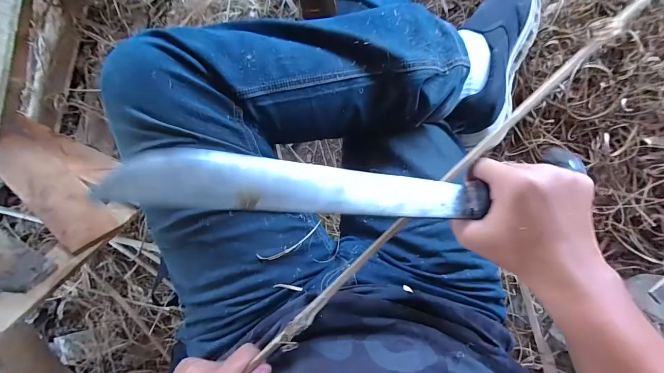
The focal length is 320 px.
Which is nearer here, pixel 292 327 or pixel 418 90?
pixel 292 327

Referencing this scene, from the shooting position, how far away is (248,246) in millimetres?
330

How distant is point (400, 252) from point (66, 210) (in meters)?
0.513

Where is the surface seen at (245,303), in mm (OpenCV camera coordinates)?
(-89, 121, 328)

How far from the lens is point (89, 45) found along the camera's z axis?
0.598 m

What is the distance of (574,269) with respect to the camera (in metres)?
0.225

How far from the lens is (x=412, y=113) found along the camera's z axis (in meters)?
0.379

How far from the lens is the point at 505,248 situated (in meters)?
0.247

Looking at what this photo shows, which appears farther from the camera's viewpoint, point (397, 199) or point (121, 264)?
point (121, 264)

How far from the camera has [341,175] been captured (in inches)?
9.58

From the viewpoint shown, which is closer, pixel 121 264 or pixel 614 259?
pixel 614 259

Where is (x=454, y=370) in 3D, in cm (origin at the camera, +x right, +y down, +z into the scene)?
(9.4, 14.2, 24.6)

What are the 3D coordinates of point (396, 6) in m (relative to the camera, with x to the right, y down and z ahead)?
(0.083, -0.229, 0.405)

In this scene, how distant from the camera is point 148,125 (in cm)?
29.4

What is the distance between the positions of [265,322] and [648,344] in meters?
0.304

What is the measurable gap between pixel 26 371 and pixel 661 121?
1234mm

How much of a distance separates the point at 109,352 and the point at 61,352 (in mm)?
107

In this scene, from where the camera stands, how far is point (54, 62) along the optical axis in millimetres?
623

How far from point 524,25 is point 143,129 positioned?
0.500m

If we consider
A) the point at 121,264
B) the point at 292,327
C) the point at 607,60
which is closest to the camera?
the point at 292,327

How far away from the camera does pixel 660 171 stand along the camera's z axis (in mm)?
468

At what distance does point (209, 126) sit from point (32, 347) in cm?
74.2

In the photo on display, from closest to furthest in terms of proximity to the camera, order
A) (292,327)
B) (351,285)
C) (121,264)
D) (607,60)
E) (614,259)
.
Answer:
1. (292,327)
2. (351,285)
3. (607,60)
4. (614,259)
5. (121,264)
